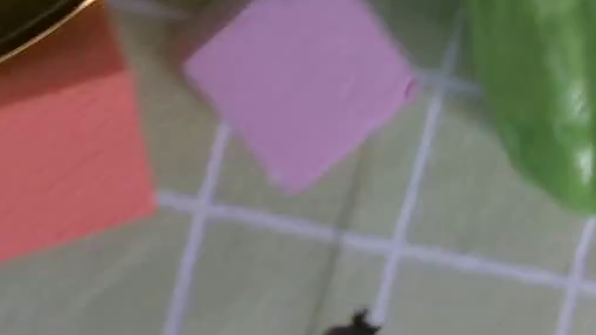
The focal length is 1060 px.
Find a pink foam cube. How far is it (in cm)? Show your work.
Position in the image: (290, 57)
Edge pixels: (226, 123), (368, 5)
Apparent span = √((368 - 226)² + (123 - 5)²) = 185 px
Actual span ≈ 3.4 cm
Distance = focal length · actual span / apparent span = 1060 · 3.4 / 185 = 19.5 cm
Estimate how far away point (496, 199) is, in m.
0.251
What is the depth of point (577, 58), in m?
0.204
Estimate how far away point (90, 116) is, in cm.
19.4
